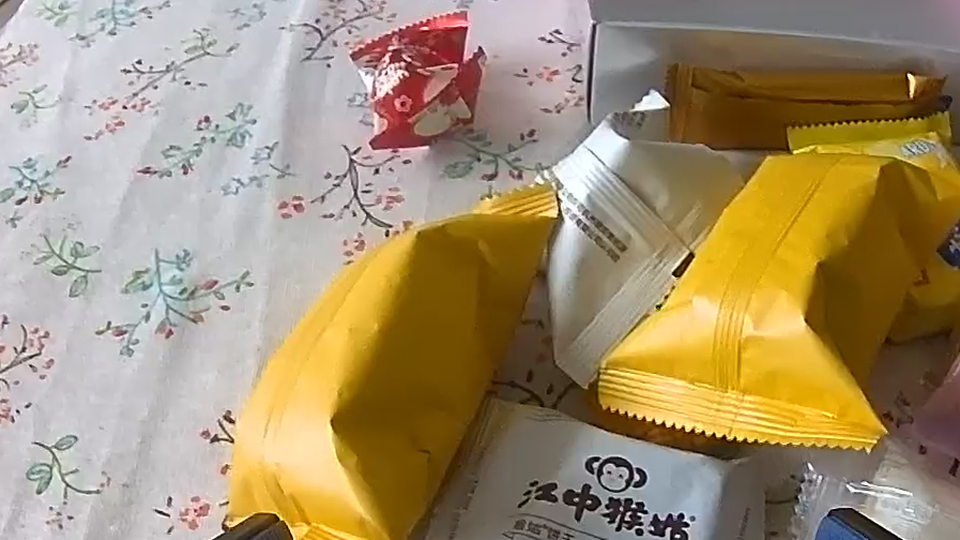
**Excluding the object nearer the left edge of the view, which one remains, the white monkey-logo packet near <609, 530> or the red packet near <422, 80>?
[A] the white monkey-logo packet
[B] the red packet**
[A]

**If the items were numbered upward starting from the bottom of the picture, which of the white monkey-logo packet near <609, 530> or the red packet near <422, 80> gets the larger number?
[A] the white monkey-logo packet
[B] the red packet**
[B]

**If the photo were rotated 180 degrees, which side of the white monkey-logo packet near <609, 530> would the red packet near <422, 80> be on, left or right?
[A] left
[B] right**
[B]

